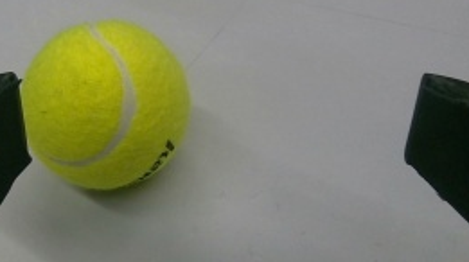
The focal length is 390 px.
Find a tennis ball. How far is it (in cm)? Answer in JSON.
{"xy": [105, 88], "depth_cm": 12.8}
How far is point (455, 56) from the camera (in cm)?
23.7
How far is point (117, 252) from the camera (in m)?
0.14
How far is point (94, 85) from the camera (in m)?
0.13
